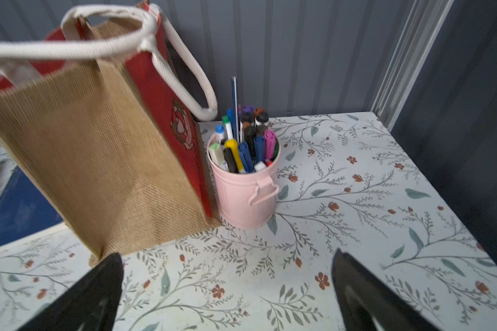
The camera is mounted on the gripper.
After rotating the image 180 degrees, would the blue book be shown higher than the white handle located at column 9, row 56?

Yes.

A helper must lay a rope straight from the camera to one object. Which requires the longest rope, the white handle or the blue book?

The blue book.

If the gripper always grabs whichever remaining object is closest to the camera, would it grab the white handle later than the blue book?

No.

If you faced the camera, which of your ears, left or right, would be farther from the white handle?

Left.

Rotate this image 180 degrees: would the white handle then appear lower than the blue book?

Yes.

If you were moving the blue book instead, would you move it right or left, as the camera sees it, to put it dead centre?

Right.

